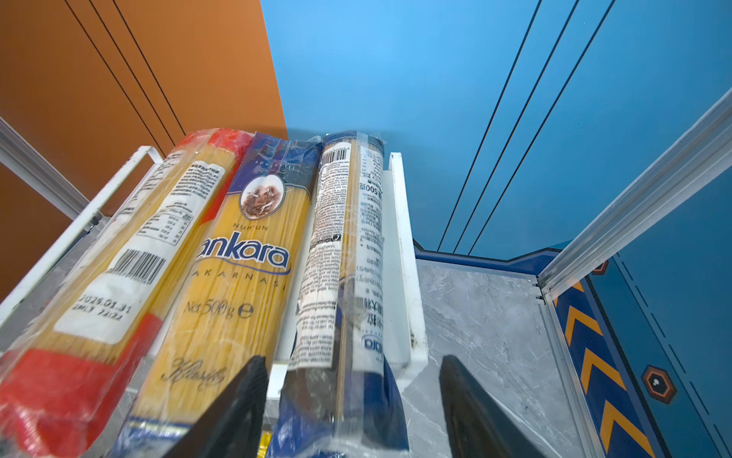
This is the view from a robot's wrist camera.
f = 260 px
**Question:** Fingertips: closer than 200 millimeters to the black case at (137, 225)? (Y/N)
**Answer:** no black case visible

**Question:** Give a pixel on any dark navy plastic spaghetti bag, and its distance along the optical axis in mm.
**Answer:** (348, 246), 194 millimeters

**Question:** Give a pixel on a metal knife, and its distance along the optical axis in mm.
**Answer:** not in the image

